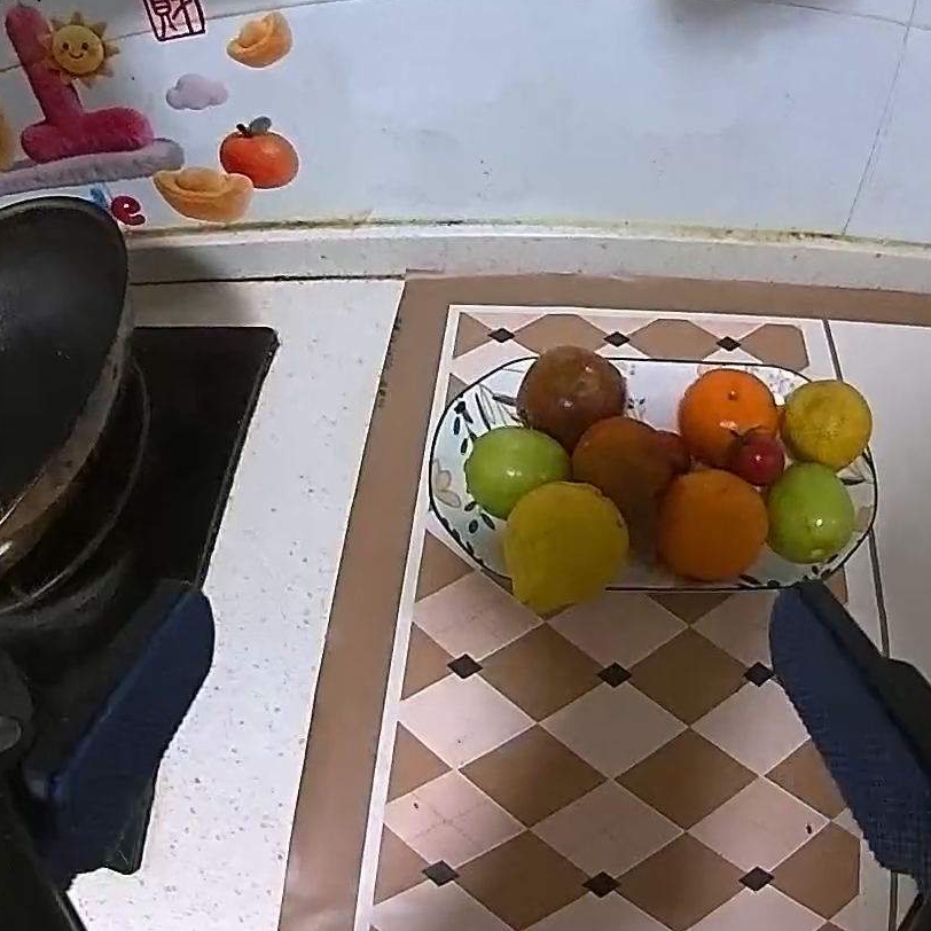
**What gripper opening do I need for the yellow fruit?**
6.3 cm

**Could you work out the distance between the checkered mat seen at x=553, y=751 and the worktop seen at x=300, y=522?**
21.1 cm

**What's the depth to the yellow fruit?**
33.0 cm

**Which is closest to the camera between the checkered mat and the worktop?**
the checkered mat

